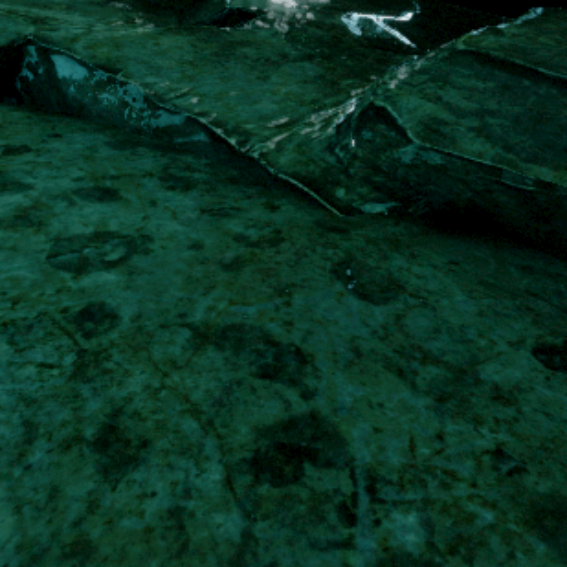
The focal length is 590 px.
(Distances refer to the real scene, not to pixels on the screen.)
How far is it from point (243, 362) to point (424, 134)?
1.17 metres

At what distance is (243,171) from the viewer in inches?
86.5

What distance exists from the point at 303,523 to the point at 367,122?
1575mm

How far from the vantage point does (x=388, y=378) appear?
50.5 inches

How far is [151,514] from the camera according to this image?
100cm

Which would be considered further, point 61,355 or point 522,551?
point 61,355

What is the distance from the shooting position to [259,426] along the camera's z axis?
3.81 feet

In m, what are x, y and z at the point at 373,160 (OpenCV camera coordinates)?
(0.33, -0.46, 2.10)

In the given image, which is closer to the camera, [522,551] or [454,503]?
[522,551]

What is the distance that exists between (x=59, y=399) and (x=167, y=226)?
0.72 meters

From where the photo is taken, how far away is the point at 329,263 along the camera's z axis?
167cm

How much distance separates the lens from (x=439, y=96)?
2.15 metres

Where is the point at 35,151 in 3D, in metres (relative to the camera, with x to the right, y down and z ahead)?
(-0.95, -0.52, 2.33)

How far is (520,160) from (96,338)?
1.37 meters

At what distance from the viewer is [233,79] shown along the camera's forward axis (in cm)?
281

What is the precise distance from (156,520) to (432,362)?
66 cm

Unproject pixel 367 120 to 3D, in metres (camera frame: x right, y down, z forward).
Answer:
(0.33, -0.63, 2.18)

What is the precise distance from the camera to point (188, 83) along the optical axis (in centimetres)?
272

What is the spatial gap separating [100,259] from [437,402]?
3.13 feet

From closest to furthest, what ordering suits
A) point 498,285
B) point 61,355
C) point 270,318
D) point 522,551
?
point 522,551 < point 61,355 < point 270,318 < point 498,285

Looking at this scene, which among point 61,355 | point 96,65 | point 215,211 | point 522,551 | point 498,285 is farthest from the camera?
point 96,65

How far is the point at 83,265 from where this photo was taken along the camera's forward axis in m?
1.60

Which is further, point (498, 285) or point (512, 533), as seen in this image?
point (498, 285)
